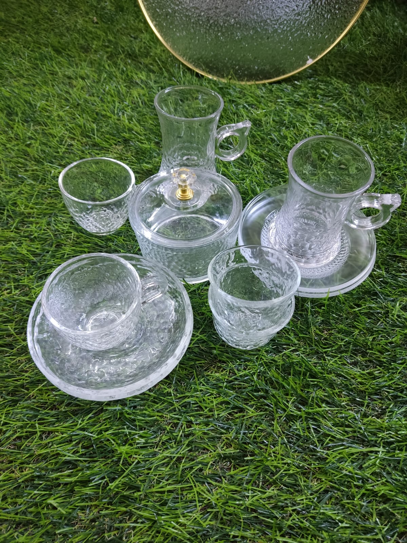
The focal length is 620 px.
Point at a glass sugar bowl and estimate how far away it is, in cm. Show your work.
Location: (185, 220)
Edge pixels: (139, 245), (237, 190)
Size in pixels = sqrt((237 - 139)**2 + (245 - 190)**2) = 112 px
True size ~ 9.4 cm
Depth = focal length * true size / size in pixels = 620 * 9.4 / 112 = 52.0 cm
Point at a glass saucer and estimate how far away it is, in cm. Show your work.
Location: (124, 357)
Edge pixels: (45, 374), (191, 317)
Size in pixels = sqrt((191 - 45)**2 + (374 - 317)**2) = 157 px
True size ~ 11.7 cm
Depth = focal length * true size / size in pixels = 620 * 11.7 / 157 = 46.2 cm
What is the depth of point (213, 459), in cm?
45.0
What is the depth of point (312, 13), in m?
0.699
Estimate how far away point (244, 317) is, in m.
0.469
